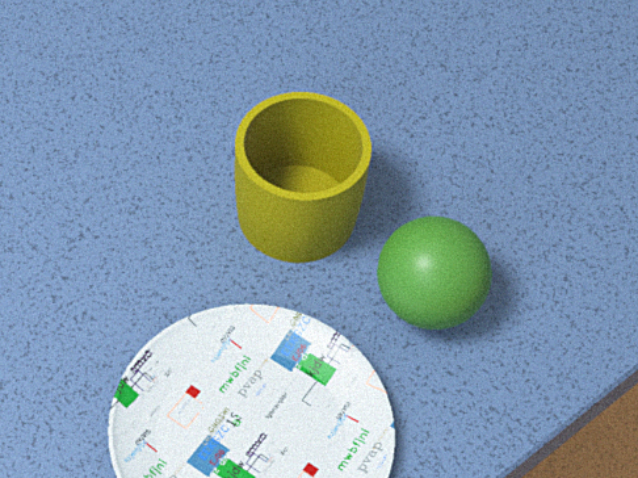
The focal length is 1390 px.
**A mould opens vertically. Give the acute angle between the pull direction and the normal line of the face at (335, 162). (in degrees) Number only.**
87

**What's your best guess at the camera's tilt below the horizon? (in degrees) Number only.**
56

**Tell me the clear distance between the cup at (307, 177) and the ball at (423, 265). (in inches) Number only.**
1

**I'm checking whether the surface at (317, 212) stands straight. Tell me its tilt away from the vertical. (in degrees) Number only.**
0

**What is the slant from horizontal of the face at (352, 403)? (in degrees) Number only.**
18

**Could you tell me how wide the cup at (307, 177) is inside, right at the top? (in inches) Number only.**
2

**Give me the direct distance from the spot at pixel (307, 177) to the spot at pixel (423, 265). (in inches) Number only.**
4

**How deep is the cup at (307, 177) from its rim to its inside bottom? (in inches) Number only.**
2

